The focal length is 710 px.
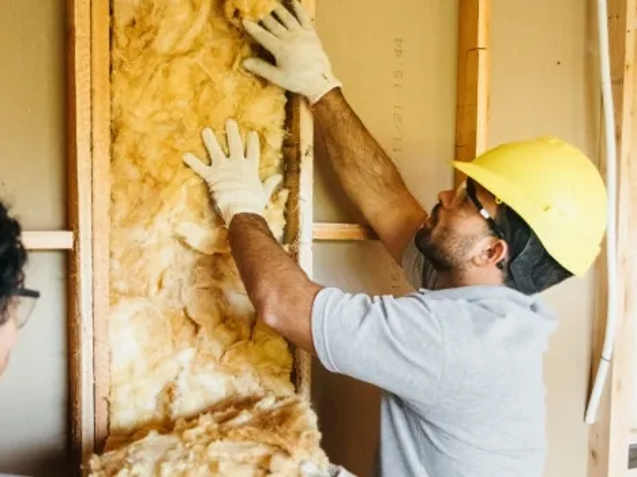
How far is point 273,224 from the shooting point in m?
1.89

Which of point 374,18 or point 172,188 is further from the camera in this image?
point 374,18

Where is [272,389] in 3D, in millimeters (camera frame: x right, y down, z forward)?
(-123, 401, 1900)

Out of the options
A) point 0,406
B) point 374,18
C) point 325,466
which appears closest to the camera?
point 325,466

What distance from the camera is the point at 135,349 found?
1.75 metres

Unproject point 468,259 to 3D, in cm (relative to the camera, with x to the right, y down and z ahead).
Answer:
(36, 5, 170)

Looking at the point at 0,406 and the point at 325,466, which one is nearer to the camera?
the point at 325,466

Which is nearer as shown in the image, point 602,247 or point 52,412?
point 52,412

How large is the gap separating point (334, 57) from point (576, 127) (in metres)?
0.93

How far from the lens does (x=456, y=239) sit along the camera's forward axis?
5.59 ft

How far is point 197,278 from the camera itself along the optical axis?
182cm

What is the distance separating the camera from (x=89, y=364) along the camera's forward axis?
168 cm

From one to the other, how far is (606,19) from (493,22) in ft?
1.25

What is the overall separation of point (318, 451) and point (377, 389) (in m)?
0.76

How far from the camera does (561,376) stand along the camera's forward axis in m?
2.53

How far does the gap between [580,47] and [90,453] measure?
201 cm

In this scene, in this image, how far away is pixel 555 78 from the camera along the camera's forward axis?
245cm

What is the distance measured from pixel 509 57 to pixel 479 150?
0.47 m

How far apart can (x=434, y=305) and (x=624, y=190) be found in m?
1.24

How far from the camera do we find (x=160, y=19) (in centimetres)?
171

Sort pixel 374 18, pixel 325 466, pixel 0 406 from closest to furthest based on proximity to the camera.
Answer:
pixel 325 466, pixel 0 406, pixel 374 18

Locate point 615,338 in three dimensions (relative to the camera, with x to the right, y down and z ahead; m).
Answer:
(1.04, 0.35, 2.51)

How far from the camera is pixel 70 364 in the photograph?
1775 millimetres
